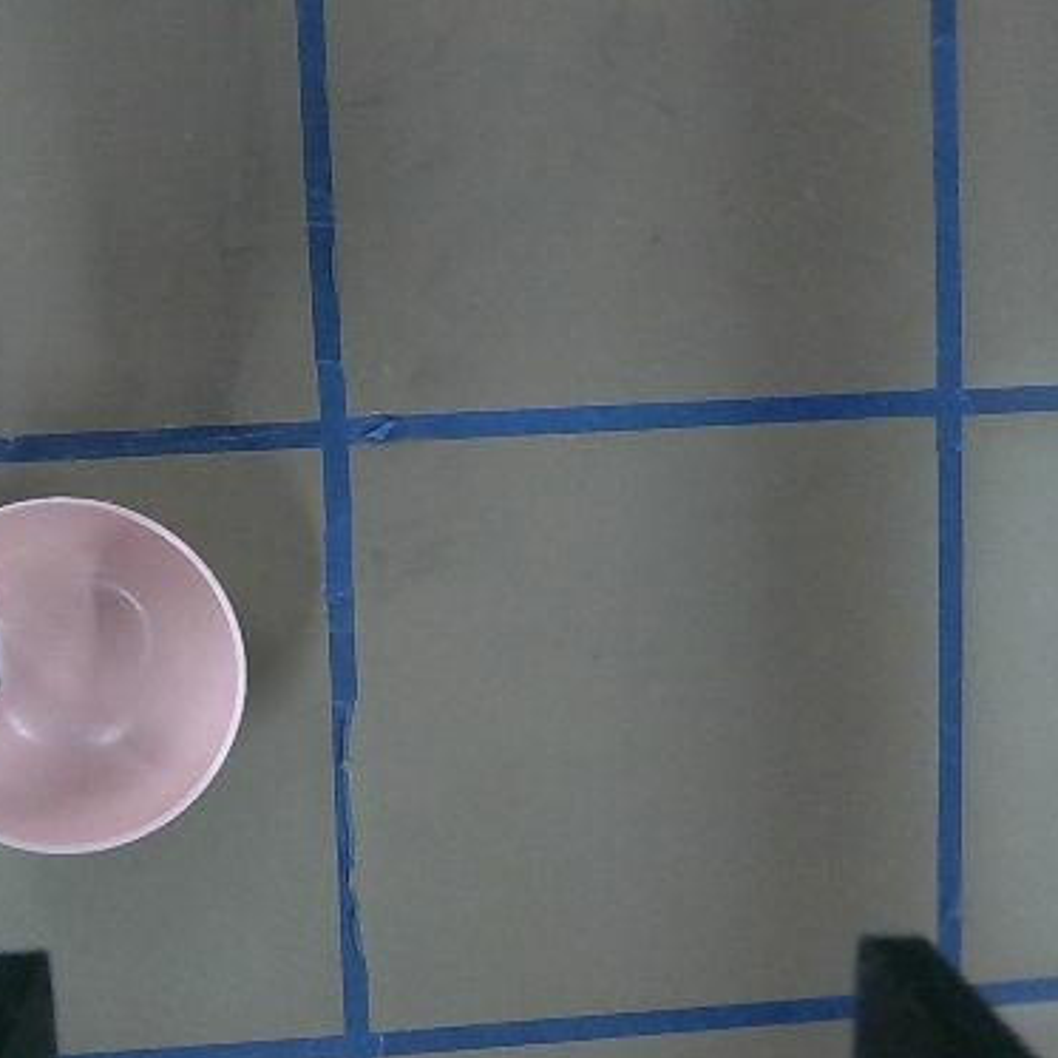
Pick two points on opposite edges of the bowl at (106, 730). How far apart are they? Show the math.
True size ≈ 11.9 cm
Opposite edges: (66, 852), (112, 506)
Size in the image = √((112 - 66)² + (852 - 506)²) = 349 px
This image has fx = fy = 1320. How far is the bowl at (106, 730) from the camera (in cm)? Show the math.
Distance from the camera = focal length · true size / size in the image = 1320 · 11.9 / 349 = 45.0 cm
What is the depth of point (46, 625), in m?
0.491
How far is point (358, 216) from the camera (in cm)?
48.3
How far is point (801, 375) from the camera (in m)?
0.499
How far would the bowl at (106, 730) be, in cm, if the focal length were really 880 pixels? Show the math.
Distance from the camera = focal length · true size / size in the image = 880 · 11.9 / 349 = 30.0 cm
